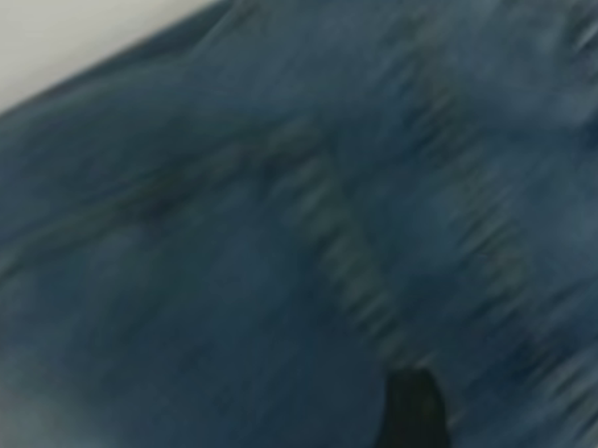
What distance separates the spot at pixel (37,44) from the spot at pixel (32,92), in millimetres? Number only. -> 16
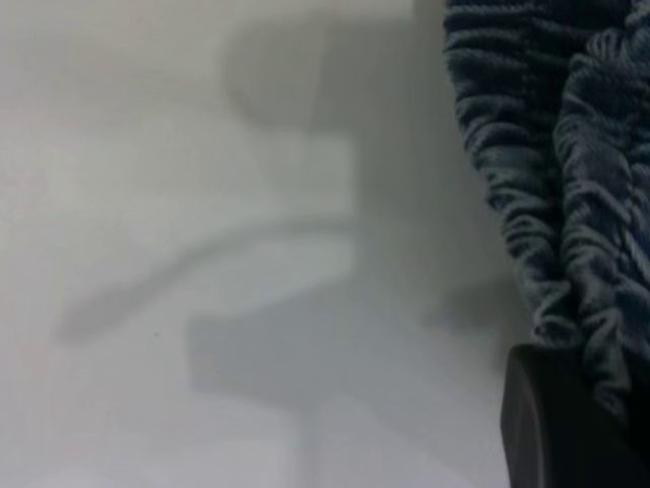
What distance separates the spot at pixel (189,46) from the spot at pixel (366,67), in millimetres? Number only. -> 45
